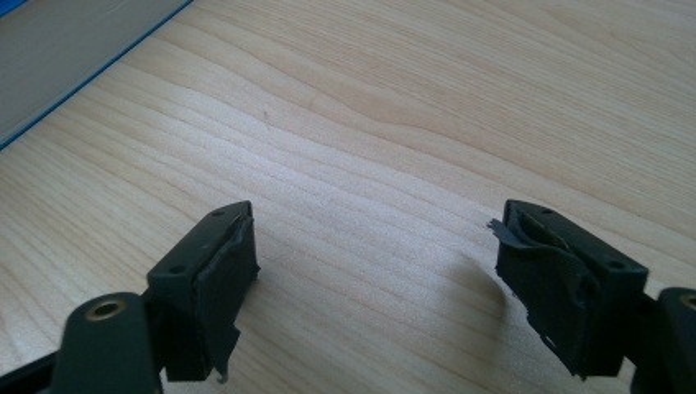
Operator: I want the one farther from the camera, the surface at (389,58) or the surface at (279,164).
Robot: Of the two, the surface at (389,58) and the surface at (279,164), the farther is the surface at (389,58).
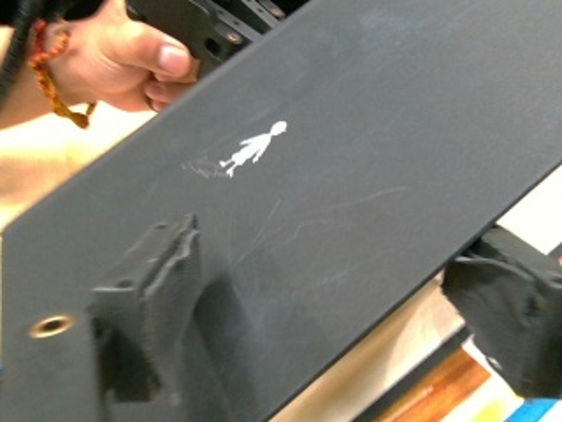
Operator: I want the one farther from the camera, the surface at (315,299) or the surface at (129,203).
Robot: Of the two, the surface at (315,299) and the surface at (129,203), the farther is the surface at (129,203).
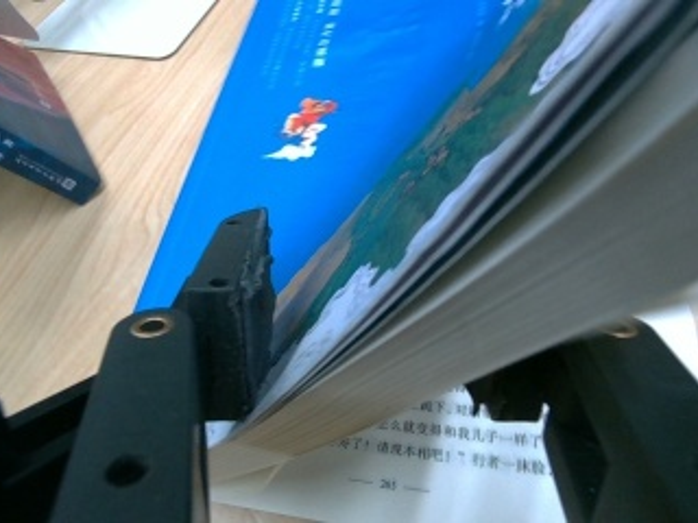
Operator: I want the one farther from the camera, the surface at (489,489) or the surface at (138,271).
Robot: Of the two, the surface at (489,489) and the surface at (138,271), the farther is the surface at (138,271).
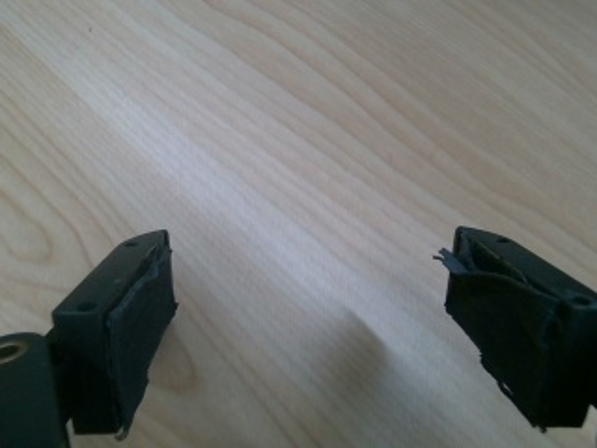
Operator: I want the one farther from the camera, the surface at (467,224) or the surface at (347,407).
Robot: Of the two, the surface at (467,224) and the surface at (347,407), the farther is the surface at (467,224).
